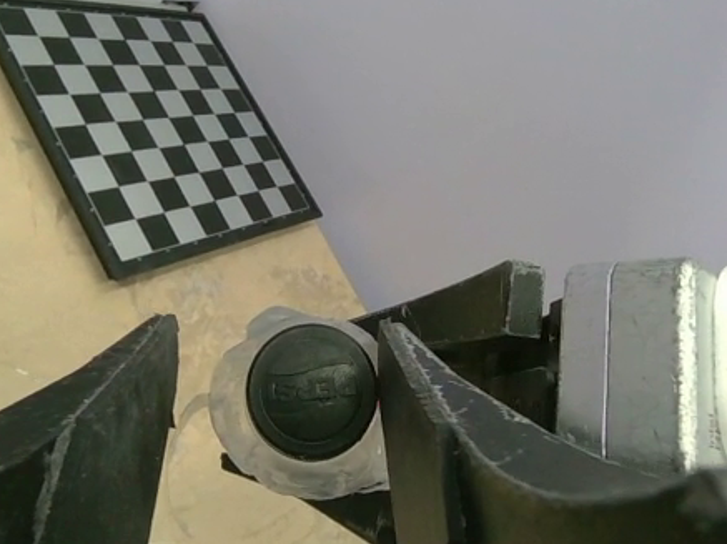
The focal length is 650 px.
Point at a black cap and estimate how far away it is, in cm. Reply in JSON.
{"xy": [310, 391], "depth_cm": 14.1}
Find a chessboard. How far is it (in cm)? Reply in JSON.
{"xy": [173, 170], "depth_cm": 66.9}
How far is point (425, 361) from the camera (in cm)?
11.5
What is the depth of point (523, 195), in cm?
69.3
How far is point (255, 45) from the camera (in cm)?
86.5
